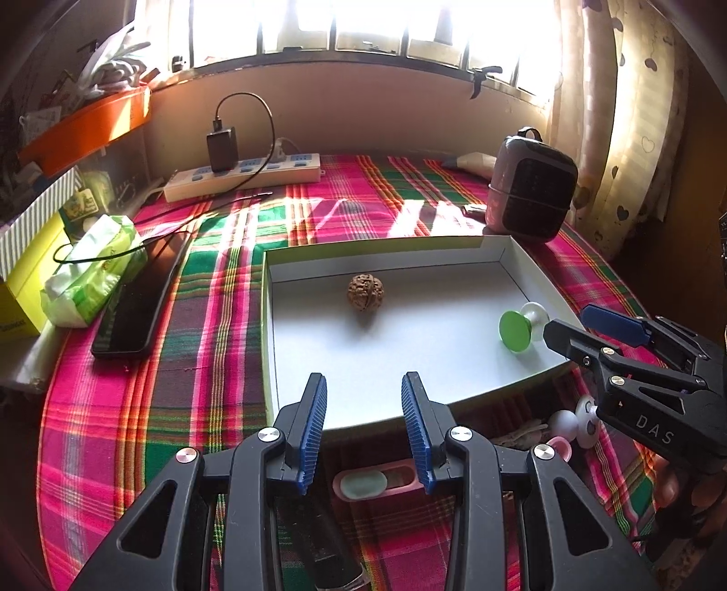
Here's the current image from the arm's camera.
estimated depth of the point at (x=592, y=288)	279 millimetres.
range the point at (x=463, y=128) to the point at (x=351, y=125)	245 millimetres.
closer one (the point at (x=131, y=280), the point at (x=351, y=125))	The point at (x=131, y=280).
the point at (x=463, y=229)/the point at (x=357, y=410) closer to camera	The point at (x=357, y=410).
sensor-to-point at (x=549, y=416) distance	161 millimetres.
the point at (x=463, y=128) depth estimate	513 millimetres.
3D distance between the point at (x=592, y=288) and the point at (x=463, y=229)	196 millimetres.
